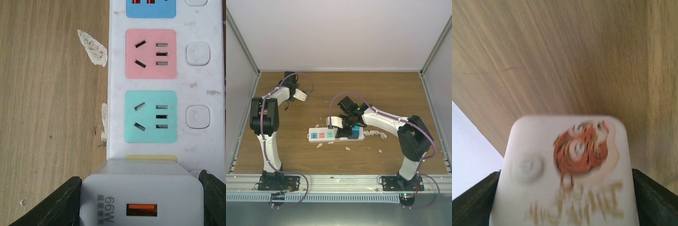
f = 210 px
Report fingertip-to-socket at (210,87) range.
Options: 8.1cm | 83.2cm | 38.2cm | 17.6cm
8.1cm
